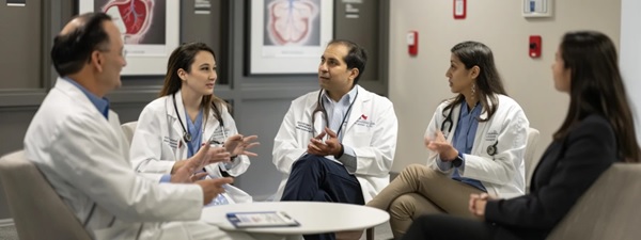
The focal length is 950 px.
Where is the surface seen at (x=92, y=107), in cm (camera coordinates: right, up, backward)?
(-74, 4, -310)

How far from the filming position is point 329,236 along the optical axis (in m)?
4.63

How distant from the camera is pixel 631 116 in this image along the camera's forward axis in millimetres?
3217

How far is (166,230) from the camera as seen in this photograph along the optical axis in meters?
3.25

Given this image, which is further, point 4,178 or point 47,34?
point 47,34

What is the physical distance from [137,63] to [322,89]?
149 centimetres

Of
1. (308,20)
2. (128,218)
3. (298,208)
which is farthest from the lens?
(308,20)

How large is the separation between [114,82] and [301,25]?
3887mm

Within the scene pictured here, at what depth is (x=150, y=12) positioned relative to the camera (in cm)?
625

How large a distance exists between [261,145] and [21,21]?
1.97 metres

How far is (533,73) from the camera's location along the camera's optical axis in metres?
6.58

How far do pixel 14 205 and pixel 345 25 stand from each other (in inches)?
176

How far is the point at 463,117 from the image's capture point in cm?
483

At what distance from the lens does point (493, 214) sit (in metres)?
3.29

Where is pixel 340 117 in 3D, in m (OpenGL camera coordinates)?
(0.11, 0.01, -5.23)

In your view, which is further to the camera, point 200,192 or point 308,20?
point 308,20

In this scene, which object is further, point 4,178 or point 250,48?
point 250,48

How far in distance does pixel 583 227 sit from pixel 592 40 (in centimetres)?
62

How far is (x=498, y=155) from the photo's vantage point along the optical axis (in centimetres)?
462

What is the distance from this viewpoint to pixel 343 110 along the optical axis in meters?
5.25

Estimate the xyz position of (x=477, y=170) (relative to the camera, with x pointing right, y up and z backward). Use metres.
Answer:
(0.74, -0.24, -4.52)

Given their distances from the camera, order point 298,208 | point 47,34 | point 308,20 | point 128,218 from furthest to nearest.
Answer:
point 308,20 > point 47,34 > point 298,208 > point 128,218

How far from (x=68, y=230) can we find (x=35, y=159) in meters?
0.25
